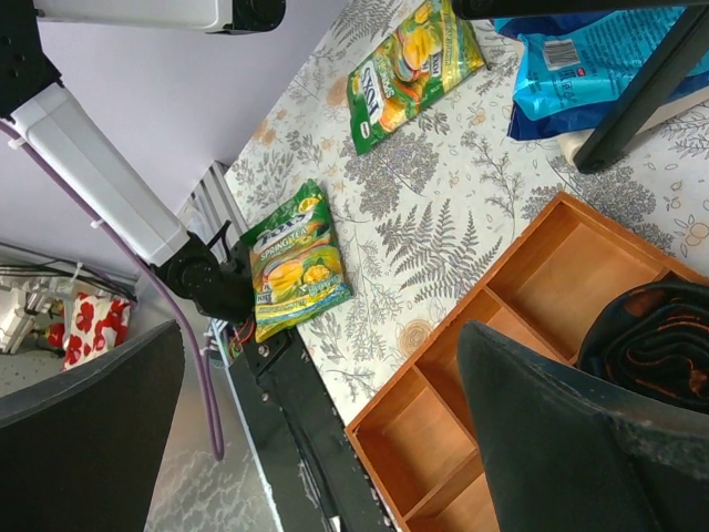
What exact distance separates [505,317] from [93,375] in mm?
350

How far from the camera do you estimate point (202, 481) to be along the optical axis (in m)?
0.586

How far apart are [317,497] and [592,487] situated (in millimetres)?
440

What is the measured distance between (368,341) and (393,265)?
82mm

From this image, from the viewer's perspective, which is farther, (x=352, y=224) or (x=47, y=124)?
(x=352, y=224)

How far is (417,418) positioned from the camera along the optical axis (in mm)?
422

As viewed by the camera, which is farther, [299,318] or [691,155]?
[299,318]

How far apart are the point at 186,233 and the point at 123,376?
1.383 ft

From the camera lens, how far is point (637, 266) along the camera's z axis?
13.63 inches

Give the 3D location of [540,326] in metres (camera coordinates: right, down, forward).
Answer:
(0.142, 0.047, 0.378)

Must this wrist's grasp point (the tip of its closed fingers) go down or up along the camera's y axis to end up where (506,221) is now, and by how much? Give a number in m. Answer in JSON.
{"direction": "up", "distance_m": 0.059}

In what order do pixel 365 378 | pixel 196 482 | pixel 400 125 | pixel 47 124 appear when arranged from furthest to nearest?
1. pixel 196 482
2. pixel 400 125
3. pixel 365 378
4. pixel 47 124

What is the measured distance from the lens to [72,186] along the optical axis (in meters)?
0.431

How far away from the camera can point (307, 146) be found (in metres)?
0.648

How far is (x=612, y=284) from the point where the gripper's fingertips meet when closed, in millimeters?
284

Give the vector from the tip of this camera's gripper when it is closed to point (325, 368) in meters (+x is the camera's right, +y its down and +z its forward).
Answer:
(-0.021, 0.090, 0.364)

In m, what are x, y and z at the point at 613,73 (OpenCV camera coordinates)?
(0.172, -0.128, 0.331)

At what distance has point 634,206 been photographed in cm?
36.4

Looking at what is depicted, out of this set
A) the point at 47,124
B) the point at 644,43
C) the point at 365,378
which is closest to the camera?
the point at 644,43

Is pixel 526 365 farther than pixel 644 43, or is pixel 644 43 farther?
pixel 644 43

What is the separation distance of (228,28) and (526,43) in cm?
28.8

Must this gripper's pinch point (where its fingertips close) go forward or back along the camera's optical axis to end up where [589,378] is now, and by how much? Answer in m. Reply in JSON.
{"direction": "back", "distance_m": 0.051}

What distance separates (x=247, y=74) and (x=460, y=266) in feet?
1.636

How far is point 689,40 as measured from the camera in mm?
285

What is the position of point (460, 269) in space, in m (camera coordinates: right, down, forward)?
(0.095, 0.004, 0.442)

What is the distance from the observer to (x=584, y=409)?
80 mm

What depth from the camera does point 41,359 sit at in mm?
2355
